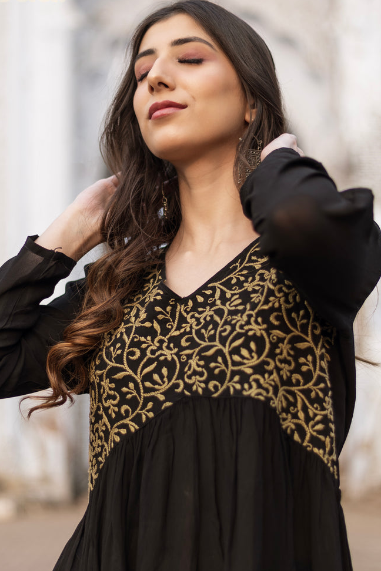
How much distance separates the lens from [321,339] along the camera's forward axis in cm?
120

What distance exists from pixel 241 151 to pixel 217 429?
0.47m

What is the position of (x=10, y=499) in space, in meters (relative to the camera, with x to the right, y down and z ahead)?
(-1.53, 1.82, 6.92)

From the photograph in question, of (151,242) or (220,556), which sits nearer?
(220,556)

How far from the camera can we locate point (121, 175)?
1521mm

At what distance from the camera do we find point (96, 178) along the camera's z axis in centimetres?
801

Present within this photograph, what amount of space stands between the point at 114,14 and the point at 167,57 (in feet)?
23.8

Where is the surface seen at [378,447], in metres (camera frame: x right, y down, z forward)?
(1.73, 1.49, 7.40)

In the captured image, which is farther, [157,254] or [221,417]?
[157,254]

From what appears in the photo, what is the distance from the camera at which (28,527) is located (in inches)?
243

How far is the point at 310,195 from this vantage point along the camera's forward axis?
1.04m

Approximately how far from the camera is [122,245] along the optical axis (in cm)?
143

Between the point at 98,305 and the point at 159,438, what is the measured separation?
0.25 m

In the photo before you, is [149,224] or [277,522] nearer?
[277,522]

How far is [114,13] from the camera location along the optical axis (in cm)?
816

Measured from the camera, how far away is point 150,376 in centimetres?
121

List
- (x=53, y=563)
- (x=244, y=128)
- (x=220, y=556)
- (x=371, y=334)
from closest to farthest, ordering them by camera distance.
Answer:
(x=220, y=556), (x=244, y=128), (x=53, y=563), (x=371, y=334)

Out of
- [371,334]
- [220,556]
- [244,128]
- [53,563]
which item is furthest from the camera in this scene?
[371,334]

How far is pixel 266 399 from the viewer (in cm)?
114

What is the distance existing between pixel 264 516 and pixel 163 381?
0.81 feet

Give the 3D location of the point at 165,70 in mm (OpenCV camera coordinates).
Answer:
(-40, -345, 1301)

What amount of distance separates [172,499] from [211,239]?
0.44m

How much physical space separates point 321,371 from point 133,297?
1.14 ft
